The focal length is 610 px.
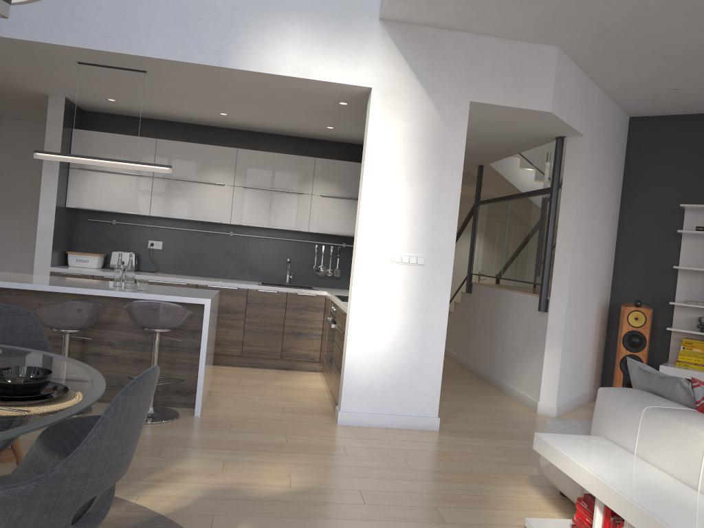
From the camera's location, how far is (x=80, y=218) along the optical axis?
6502 millimetres

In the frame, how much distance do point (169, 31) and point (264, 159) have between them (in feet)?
7.42

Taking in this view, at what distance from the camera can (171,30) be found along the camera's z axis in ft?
14.0

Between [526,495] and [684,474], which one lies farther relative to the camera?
[526,495]

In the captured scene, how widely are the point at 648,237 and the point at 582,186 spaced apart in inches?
55.7

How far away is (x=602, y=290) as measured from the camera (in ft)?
20.6

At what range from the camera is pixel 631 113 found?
633 cm

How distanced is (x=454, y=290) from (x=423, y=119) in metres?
3.95

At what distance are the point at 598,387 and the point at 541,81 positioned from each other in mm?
3473

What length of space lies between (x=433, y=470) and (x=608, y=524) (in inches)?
55.8

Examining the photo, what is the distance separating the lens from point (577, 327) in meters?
5.71

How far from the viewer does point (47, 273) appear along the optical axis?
233 inches

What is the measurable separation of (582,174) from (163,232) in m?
4.29

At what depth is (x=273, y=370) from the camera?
20.4 feet

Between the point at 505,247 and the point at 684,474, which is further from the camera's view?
the point at 505,247

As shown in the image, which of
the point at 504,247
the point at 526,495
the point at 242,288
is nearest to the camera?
the point at 526,495

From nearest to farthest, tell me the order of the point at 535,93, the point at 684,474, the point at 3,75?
1. the point at 684,474
2. the point at 535,93
3. the point at 3,75

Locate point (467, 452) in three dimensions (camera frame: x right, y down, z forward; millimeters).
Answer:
(790, 1288, 4160)

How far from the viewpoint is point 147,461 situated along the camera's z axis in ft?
11.3

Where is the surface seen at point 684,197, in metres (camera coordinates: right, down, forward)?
(3.35, -0.67, 6.15)

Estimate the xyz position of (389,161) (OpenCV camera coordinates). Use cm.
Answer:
(28, -76, 451)

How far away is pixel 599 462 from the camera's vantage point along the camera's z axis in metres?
2.60
